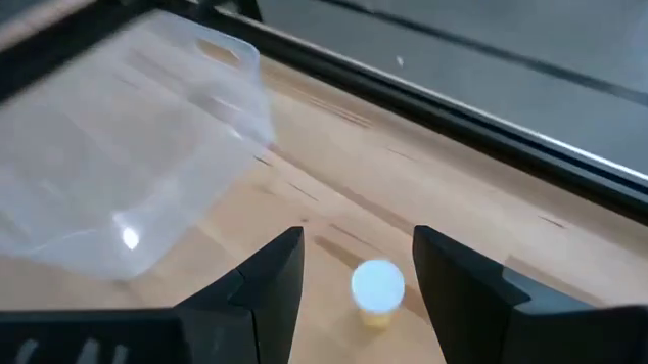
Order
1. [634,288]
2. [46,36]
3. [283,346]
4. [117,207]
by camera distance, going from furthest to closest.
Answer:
[46,36], [117,207], [634,288], [283,346]

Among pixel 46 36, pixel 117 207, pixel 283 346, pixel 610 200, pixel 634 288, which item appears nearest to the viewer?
pixel 283 346

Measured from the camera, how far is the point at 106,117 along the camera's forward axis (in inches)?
13.41

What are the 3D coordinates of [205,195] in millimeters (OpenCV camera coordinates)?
(-96, 11, 271)

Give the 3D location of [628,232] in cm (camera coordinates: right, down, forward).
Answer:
(20.3, 3.4, 21.2)

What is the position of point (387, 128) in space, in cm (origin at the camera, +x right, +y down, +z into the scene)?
(5.4, -4.5, 27.5)

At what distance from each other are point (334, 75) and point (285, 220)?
152mm

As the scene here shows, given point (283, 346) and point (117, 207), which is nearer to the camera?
point (283, 346)

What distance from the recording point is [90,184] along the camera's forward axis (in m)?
0.294

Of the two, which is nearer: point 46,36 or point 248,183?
point 248,183

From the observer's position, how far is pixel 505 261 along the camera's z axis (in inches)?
8.31

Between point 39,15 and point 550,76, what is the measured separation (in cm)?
61.9

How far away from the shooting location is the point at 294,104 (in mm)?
310

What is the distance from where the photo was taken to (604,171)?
0.228 metres

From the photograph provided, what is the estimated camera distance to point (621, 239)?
21.0cm

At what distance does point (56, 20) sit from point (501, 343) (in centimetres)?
58.0

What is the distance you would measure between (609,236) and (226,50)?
38.7 centimetres

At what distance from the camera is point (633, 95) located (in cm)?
24.7

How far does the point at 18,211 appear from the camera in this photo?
28.8cm

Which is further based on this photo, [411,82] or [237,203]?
[411,82]

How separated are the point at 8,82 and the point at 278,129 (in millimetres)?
326

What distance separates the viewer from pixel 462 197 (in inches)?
9.30

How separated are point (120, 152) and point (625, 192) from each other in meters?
0.406
